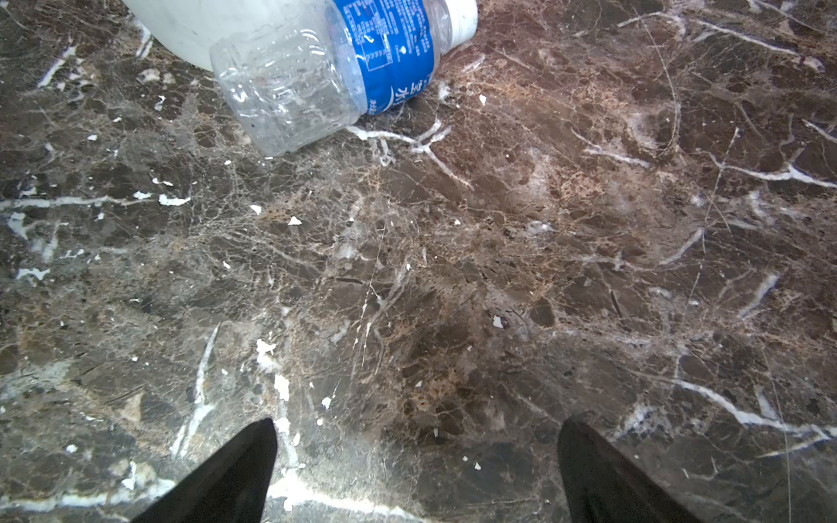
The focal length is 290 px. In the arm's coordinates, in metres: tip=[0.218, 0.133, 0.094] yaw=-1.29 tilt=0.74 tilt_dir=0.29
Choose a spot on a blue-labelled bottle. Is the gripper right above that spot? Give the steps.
Blue-labelled bottle: at (330, 68)
Spot straight below the gripper: (413, 400)
Gap right in the picture ≈ -0.045 m
Gap up in the picture ≈ 0.168 m
Picture right, in the arm's axes = (cos(yaw), sin(yaw)) = (cos(-1.29), sin(-1.29)) = (0.277, -0.961)
Picture up, in the arm's axes = (-sin(yaw), cos(yaw)) = (0.961, 0.277)
Move = gap right × picture right + gap up × picture up = -0.045 × (0.277, -0.961) + 0.168 × (0.961, 0.277) = (0.149, 0.090) m
Goal = tip + move = (0.218, 0.133) + (0.149, 0.090) = (0.367, 0.223) m
Distance to move = √(0.149² + 0.090²) = 0.174 m
Lined up (within 0.02 m)? 0.174 ≥ 0.02, so no
